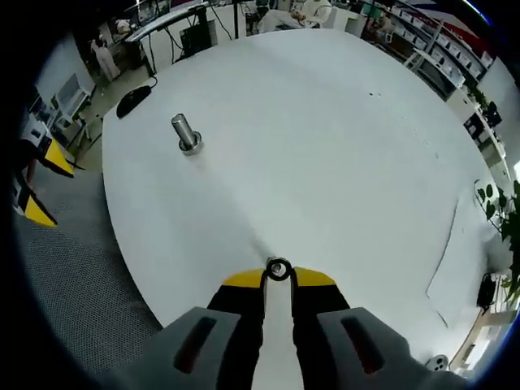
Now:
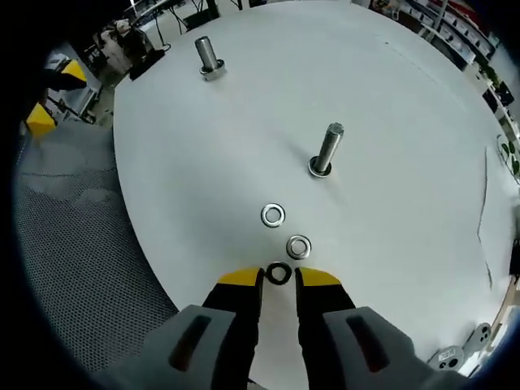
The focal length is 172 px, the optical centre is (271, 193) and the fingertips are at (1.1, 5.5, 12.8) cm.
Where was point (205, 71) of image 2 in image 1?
[183, 146]
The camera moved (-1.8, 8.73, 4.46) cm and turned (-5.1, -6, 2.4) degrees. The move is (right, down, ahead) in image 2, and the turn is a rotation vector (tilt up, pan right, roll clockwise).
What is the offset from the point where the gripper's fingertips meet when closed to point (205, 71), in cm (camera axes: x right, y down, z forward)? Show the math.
In image 1: (183, 146)
Lens distortion: too large to triangulate
Depth ~ 17.7 cm
Right of the camera ~ -9.1 cm
Down from the camera ~ -16.5 cm
From the fingertips = (right, down, depth) - fingertips = (-9.1, -16.5, 17.7) - (1.1, 5.5, 12.8) = (-10.2, -22.0, 4.9) cm
Between the fingers? no
